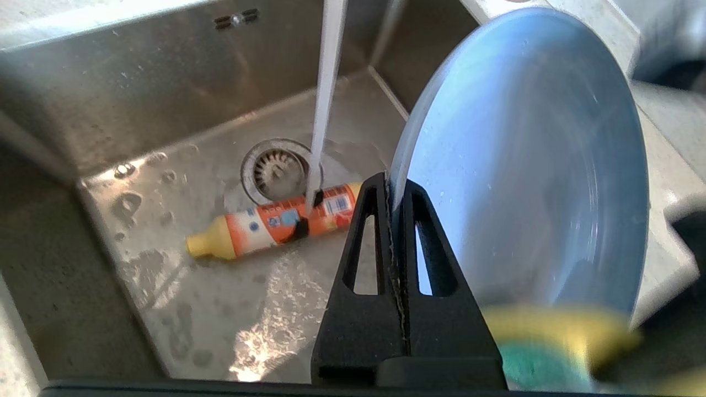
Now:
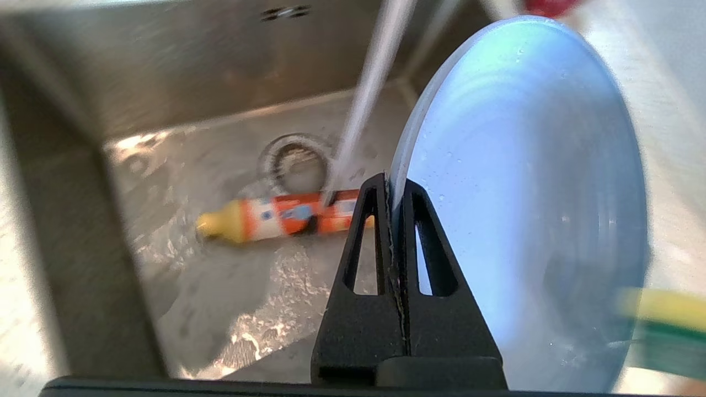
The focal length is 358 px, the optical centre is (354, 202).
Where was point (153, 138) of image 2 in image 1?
[129, 166]
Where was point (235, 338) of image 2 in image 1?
[241, 354]
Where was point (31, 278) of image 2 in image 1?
[10, 335]
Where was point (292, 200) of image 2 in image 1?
[277, 207]
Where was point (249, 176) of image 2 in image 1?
[230, 190]
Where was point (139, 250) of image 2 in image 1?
[130, 281]
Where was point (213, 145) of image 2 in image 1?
[190, 164]
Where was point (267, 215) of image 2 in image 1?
[254, 226]
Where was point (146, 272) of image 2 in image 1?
[142, 303]
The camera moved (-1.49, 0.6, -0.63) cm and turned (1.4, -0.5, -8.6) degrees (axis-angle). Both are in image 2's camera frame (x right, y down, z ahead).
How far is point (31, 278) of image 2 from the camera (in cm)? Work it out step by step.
Match in image 1: (10, 335)
Lens distortion: small
Without the rotation = (10, 335) rotated by (-1.4, 0.5, 8.6) degrees = (-3, 291)
Shift in x = -3 - 31 = -34 px
Pixels from centre = -3 - 354 = -357 px
Depth = (focal length * move right - pixels from centre * move ahead) / shift = (358 * (-1.49) - (-357) * (-0.63)) / (-34) = (-533.42 - 224.91) / (-34) = -758.33 / (-34) = 22.3 cm
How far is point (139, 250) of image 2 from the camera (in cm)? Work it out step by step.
Match in image 1: (130, 281)
Lens distortion: small
Without the rotation = (130, 281) rotated by (-1.4, 0.5, 8.6) degrees = (123, 256)
Shift in x = 123 - 139 = -16 px
Pixels from centre = 123 - 354 = -231 px
Depth = (focal length * move right - pixels from centre * move ahead) / shift = (358 * (-1.49) - (-231) * (-0.63)) / (-16) = (-533.42 - 145.53) / (-16) = -678.95 / (-16) = 42.4 cm
